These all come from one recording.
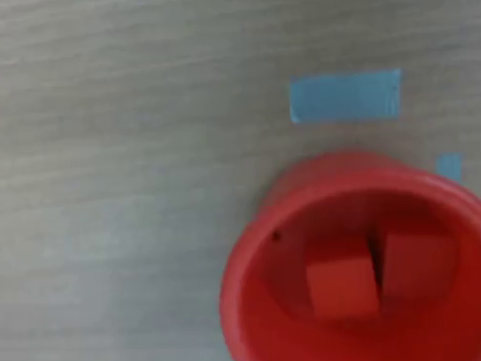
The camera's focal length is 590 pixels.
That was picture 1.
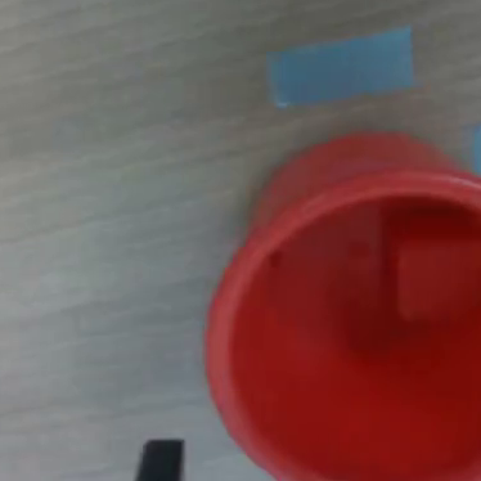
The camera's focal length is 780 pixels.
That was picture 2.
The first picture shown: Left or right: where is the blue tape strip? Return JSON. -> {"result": "right"}
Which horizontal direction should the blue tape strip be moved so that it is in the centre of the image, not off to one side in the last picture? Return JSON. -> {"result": "left"}
